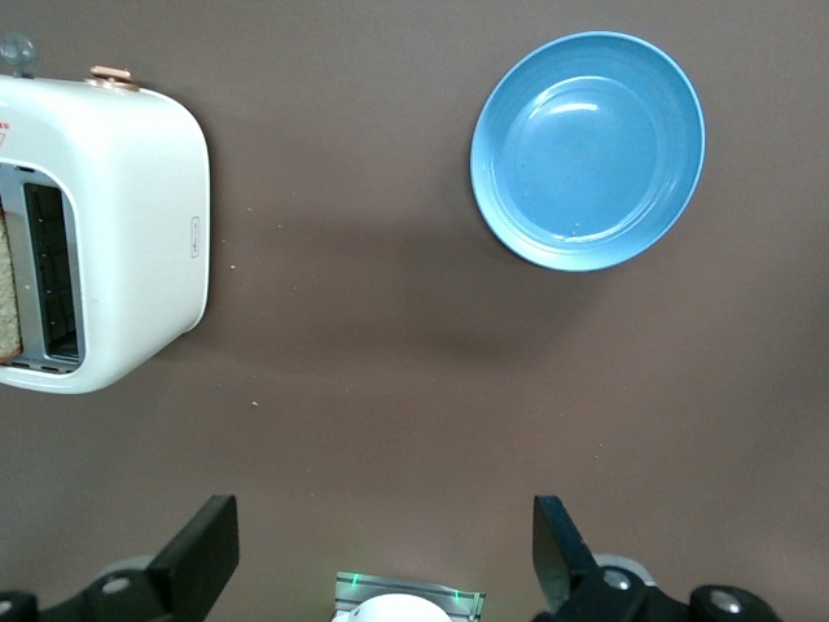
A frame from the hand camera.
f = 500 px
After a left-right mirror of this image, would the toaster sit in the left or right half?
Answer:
Right
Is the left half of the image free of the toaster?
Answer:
No
